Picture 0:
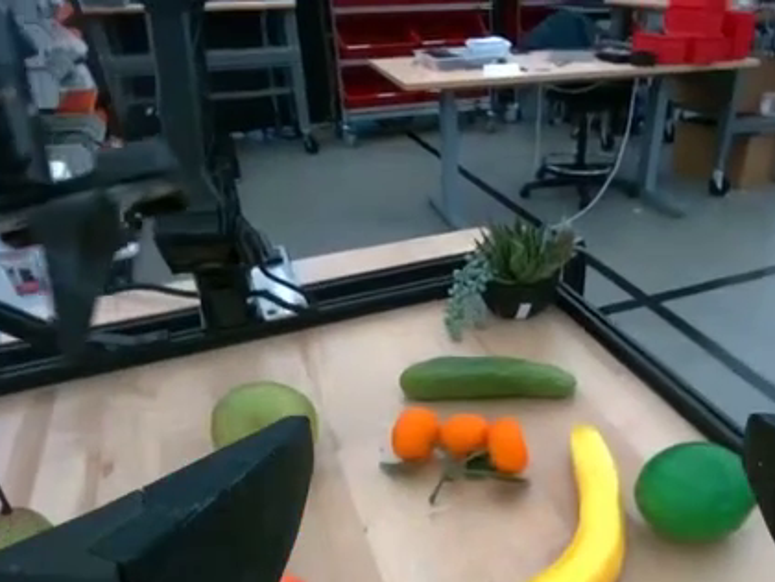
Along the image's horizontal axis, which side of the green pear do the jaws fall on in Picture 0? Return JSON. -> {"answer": "right"}
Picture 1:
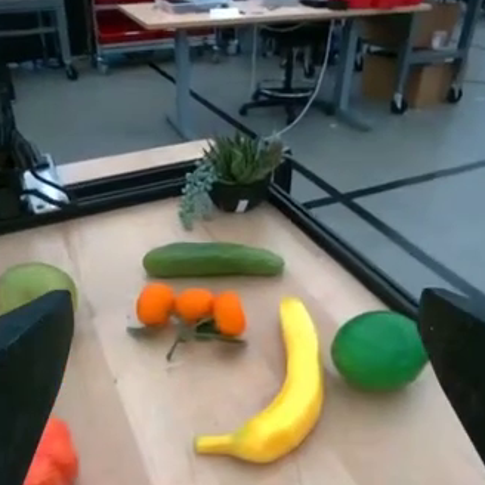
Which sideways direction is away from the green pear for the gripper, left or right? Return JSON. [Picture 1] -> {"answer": "right"}
